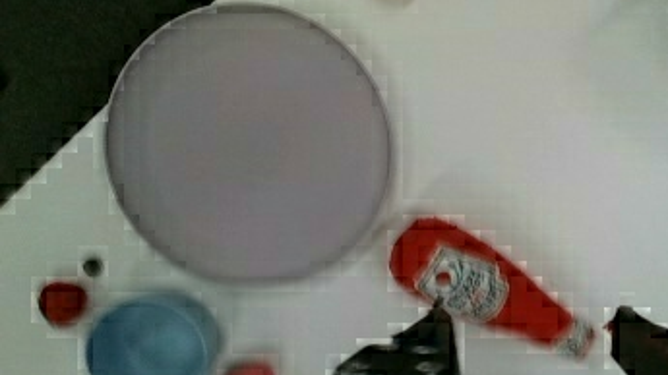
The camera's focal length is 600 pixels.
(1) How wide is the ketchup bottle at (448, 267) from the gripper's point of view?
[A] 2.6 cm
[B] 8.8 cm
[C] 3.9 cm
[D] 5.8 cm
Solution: D
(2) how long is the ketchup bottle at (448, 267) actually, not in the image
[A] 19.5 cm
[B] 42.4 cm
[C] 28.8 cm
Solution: A
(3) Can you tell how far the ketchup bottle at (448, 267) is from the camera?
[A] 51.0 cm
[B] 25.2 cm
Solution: A
